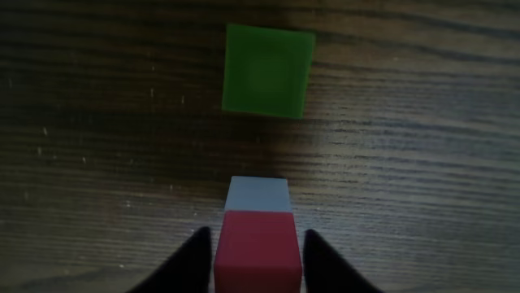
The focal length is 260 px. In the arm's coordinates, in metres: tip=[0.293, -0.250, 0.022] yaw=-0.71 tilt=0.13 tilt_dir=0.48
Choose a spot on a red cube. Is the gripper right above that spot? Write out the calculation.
Red cube: pixel (257, 254)
Where the gripper would land: (254, 244)
Gap right in the image ≈ 0.001 m
Gap up in the image ≈ 0.010 m (measured parallel to the ground, though from here the point appears below the landing spot)
Image right, in the arm's axes = (cos(yaw), sin(yaw)) = (cos(-0.71), sin(-0.71)) = (0.758, -0.652)
Image up, in the arm's axes = (-sin(yaw), cos(yaw)) = (0.652, 0.758)
Move = gap right × image right + gap up × image up = 0.001 × (0.758, -0.652) + 0.010 × (0.652, 0.758) = (0.007, 0.007) m
Target = tip + move = (0.293, -0.250) + (0.007, 0.007) = (0.300, -0.243) m
Length of the move = √(0.007² + 0.007²) = 0.010 m
Lined up (within 0.02 m)? 0.010 < 0.02, so yes
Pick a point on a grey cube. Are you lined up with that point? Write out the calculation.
Grey cube: pixel (257, 194)
Where the gripper would land: (254, 244)
Gap right in the image ≈ 0.002 m
Gap up in the image ≈ 0.012 m
Image right, in the arm's axes = (cos(yaw), sin(yaw)) = (cos(-0.71), sin(-0.71)) = (0.758, -0.652)
Image up, in the arm's axes = (-sin(yaw), cos(yaw)) = (0.652, 0.758)
Move = gap right × image right + gap up × image up = 0.002 × (0.758, -0.652) + 0.012 × (0.652, 0.758) = (0.009, 0.008) m
Target = tip + move = (0.293, -0.250) + (0.009, 0.008) = (0.302, -0.242) m
Length of the move = √(0.009² + 0.008²) = 0.012 m
Lined up (within 0.02 m)? 0.012 < 0.02, so yes
